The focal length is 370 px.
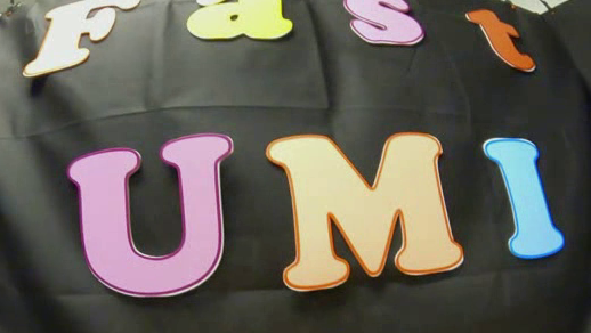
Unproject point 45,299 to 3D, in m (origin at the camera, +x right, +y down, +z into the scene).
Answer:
(-0.467, 0.255, 0.519)

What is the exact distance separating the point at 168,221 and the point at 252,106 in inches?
11.77

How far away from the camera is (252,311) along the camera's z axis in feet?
1.837

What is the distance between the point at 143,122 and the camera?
68.1 cm

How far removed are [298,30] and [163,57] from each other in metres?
0.313

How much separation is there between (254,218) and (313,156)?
16.2 centimetres

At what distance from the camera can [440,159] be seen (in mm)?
680

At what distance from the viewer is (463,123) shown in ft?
2.409

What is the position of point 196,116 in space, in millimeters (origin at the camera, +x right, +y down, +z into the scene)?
(-184, -115, 689)

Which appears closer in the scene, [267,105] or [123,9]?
[267,105]

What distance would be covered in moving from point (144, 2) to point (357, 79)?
2.013ft

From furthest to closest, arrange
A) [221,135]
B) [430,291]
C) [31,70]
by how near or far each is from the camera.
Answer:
[31,70] > [221,135] > [430,291]

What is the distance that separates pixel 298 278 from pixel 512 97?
73.0cm

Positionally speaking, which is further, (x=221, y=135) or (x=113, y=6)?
(x=113, y=6)

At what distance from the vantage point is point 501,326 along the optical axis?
1.899 feet

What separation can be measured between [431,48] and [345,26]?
21.6 centimetres

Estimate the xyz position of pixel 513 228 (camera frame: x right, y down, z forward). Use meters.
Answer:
(0.450, 0.105, 0.645)

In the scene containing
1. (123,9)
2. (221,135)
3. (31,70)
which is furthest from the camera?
(123,9)

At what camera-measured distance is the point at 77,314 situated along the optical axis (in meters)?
0.521

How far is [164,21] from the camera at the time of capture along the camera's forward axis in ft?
2.702

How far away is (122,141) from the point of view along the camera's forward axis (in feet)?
2.159

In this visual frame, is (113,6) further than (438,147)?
Yes

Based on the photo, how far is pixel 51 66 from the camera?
756 mm
